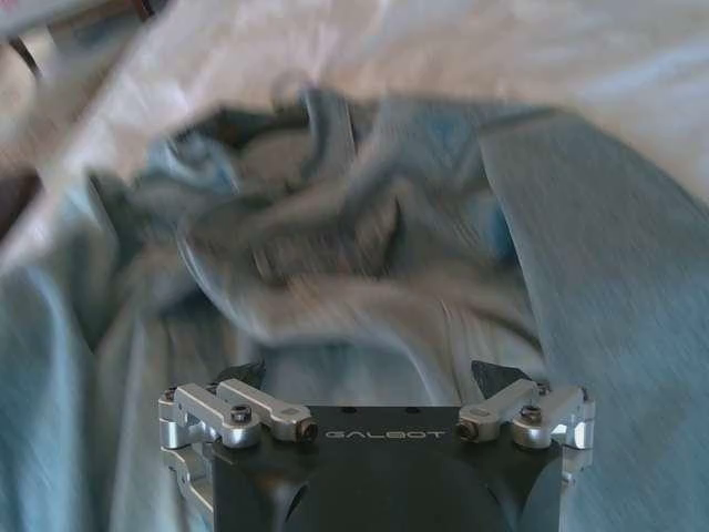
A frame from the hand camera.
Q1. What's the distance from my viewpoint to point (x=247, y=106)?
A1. 588 millimeters

